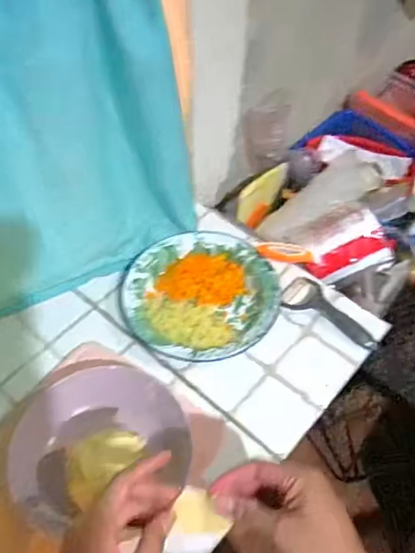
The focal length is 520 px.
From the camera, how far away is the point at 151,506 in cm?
43.0

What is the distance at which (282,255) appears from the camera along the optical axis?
2.533 ft

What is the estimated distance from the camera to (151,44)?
560 mm

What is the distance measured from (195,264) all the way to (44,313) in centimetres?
22.2

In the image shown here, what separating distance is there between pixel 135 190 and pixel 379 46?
75.0 centimetres

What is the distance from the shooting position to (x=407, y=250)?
0.897 m

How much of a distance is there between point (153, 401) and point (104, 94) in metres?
0.352

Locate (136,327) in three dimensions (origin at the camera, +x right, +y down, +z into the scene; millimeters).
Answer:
(-94, 67, 688)

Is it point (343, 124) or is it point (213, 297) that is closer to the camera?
point (213, 297)

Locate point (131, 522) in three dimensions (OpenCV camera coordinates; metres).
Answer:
(-0.064, 0.209, 0.436)

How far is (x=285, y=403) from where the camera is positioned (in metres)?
0.656

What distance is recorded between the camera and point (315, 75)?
101.4cm

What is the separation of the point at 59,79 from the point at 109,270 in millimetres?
307

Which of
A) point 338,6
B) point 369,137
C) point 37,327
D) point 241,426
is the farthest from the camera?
point 369,137

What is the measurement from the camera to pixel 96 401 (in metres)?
0.614

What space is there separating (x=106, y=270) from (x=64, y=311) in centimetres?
8.5

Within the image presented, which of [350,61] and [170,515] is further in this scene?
[350,61]

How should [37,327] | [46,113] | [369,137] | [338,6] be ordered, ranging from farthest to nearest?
[369,137]
[338,6]
[37,327]
[46,113]

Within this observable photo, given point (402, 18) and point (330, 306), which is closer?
point (330, 306)

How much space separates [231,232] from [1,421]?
415mm

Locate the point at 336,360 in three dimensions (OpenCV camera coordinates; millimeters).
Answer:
(169, 110, 687)

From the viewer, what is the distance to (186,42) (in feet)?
2.149

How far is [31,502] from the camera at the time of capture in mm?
547
